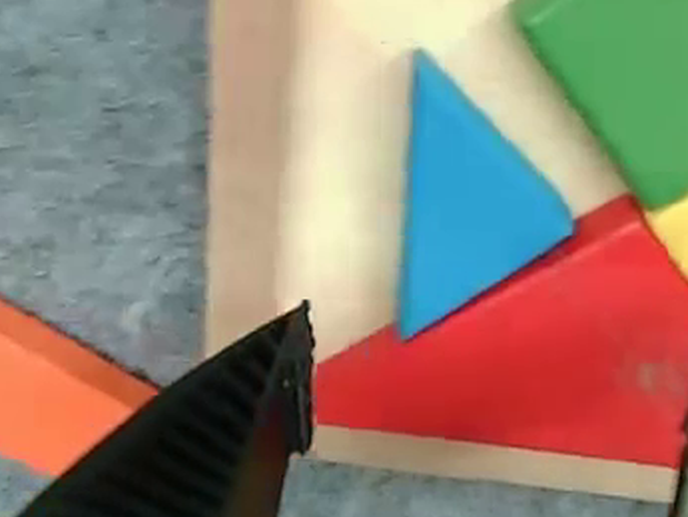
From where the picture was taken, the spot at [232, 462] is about 4.0 inches away.
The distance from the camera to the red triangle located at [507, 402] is 5.9 inches.
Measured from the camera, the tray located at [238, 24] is 4.7 inches away.
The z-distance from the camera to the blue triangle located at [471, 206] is 5.1 inches.
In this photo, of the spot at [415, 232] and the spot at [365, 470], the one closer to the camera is the spot at [415, 232].
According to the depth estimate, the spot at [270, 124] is 5.1 inches from the camera.
